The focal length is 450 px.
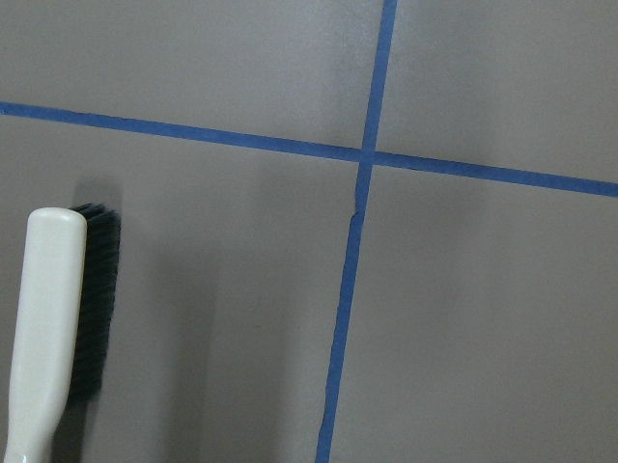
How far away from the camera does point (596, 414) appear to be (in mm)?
320

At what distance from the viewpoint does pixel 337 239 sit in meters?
0.335

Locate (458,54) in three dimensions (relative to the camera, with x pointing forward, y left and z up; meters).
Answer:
(0.332, -0.110, 0.131)

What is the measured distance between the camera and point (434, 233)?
33.0cm

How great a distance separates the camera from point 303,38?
0.339 metres

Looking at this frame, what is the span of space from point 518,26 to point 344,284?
0.231 m

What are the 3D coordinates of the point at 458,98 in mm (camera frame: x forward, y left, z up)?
(332, -110, 98)

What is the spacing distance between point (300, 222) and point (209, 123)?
104mm

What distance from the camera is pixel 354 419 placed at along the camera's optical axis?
330mm

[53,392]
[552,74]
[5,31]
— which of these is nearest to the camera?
[53,392]

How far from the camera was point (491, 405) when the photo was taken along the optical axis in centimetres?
32.4

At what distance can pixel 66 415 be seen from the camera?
0.342 m

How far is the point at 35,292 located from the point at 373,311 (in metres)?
0.230

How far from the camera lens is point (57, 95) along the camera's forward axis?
35.0 cm

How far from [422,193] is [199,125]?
0.580 feet

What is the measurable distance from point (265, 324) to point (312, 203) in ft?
0.323

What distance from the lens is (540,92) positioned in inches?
12.92

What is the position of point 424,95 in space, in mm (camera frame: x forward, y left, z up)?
(333, -85, 100)

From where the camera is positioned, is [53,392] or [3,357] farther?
[3,357]

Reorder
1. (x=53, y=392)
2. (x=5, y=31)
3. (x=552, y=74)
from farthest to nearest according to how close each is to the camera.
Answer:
(x=5, y=31)
(x=552, y=74)
(x=53, y=392)

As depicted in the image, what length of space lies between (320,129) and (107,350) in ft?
0.769

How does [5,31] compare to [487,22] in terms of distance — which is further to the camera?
[5,31]
